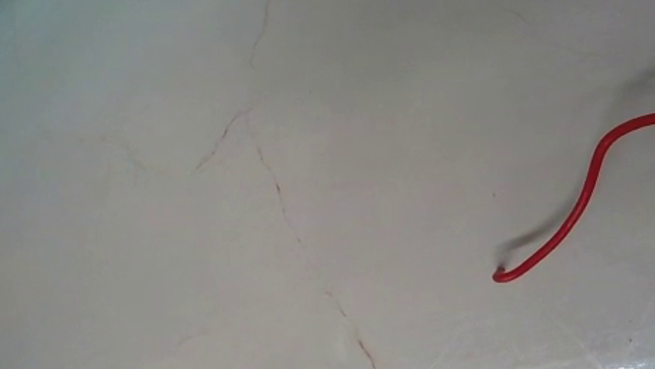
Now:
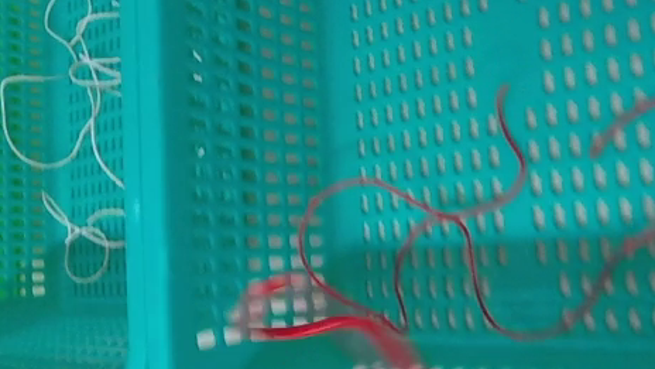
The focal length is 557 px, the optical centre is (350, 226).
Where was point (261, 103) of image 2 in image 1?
out of view
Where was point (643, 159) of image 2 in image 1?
out of view
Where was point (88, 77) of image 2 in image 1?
out of view
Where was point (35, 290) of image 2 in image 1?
out of view
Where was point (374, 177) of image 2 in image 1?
out of view
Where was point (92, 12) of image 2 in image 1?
out of view
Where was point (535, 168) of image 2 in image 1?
out of view
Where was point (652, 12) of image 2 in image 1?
out of view
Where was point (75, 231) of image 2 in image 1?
out of view
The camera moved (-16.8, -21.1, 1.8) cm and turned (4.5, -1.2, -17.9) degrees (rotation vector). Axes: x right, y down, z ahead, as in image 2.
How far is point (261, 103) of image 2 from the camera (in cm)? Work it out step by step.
Match in image 1: out of view, so can't triangulate
Depth ≈ 27.3 cm
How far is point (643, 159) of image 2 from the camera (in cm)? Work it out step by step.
Match in image 1: out of view, so can't triangulate
Depth ≈ 22.7 cm
